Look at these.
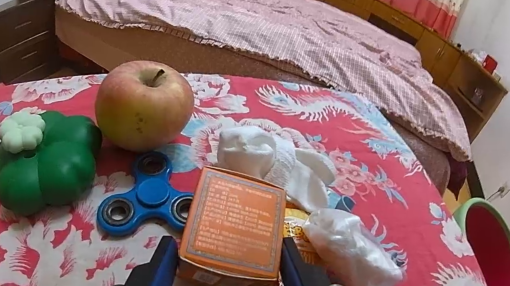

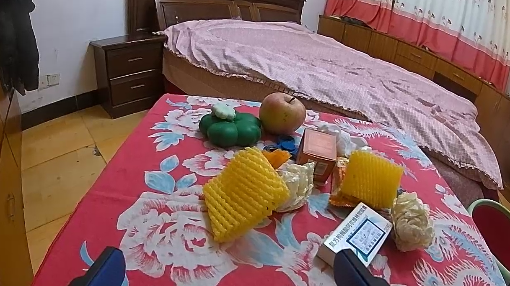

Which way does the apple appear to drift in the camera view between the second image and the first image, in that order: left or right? left
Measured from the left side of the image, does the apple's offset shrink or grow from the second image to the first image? shrink
